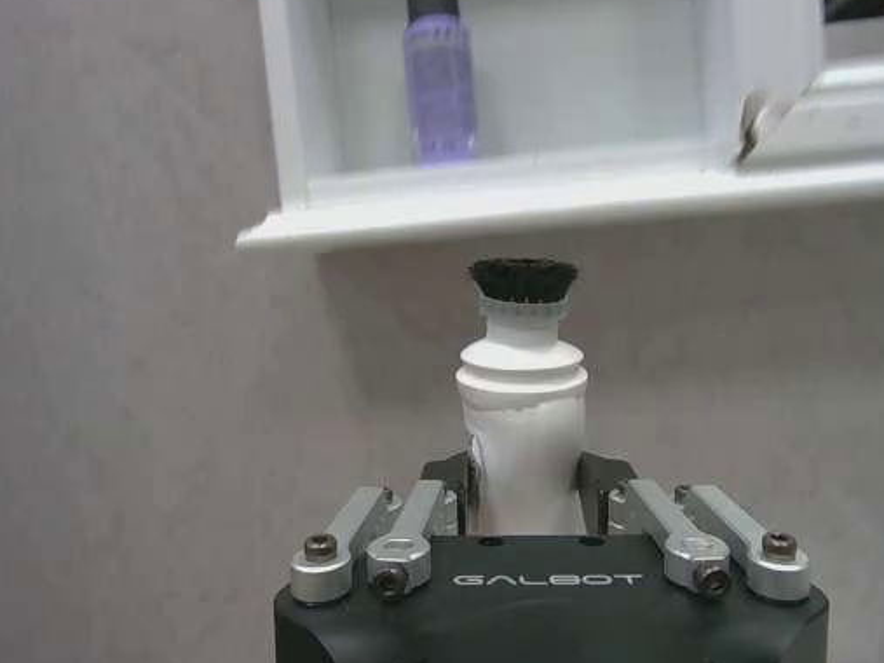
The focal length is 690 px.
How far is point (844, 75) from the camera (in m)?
0.38
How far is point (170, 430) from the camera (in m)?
0.56
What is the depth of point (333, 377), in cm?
54.7
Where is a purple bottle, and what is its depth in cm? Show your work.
Pixel: (436, 39)
Opposite edges: (407, 71), (471, 66)
Size in the image = √((471 - 407)² + (71 - 66)²) = 64 px
Real size ≈ 4.2 cm
Depth = focal length · real size / size in the image = 690 · 4.2 / 64 = 45.3 cm
